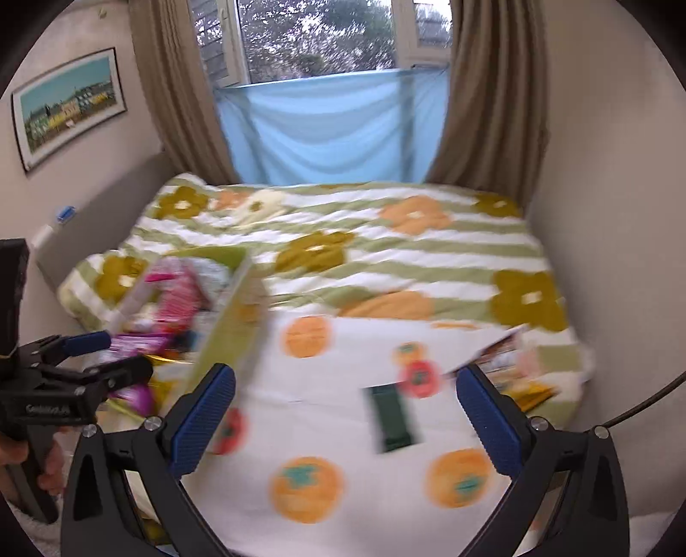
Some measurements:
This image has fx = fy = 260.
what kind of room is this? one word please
bedroom
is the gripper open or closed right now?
the gripper is open.
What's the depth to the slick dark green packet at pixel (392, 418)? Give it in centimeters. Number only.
31.5
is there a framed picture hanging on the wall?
yes, on the left wall
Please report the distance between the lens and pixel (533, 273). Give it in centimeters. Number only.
68.3
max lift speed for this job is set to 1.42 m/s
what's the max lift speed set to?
1.42 m/s
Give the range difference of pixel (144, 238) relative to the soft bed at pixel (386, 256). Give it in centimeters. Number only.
14.0
